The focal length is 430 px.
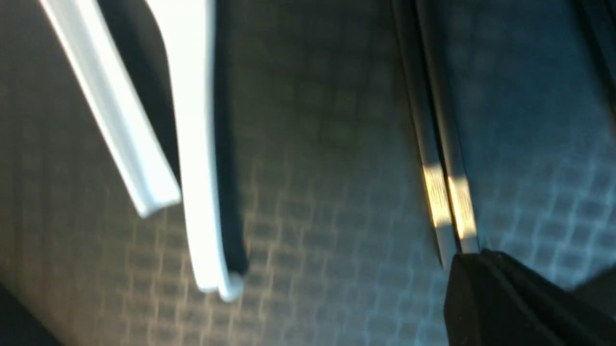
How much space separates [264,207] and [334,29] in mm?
67

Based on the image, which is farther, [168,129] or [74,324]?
[74,324]

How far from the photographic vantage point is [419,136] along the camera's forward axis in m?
0.152

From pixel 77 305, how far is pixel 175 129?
0.085 m

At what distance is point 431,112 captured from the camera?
15.1 centimetres

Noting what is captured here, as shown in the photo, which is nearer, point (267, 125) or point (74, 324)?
point (267, 125)

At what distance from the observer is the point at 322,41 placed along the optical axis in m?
0.145

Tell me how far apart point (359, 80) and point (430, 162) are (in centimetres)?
3.8

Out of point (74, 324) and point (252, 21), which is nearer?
point (252, 21)

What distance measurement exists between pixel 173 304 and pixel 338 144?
0.303ft

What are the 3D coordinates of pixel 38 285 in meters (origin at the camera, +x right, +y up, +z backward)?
(-0.108, -0.043, -0.174)

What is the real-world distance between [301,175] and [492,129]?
0.069m

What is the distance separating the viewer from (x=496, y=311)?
9.1 cm

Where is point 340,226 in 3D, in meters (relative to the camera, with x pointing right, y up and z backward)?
(0.011, -0.018, -0.160)

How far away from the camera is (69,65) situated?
0.496 feet

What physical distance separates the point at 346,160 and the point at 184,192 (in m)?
0.059

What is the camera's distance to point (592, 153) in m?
0.155

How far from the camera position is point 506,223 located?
0.162 metres

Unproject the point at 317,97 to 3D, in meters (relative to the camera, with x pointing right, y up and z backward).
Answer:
(0.002, 0.028, -0.151)

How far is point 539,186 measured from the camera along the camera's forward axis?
0.158 metres

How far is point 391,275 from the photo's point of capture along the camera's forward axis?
166mm
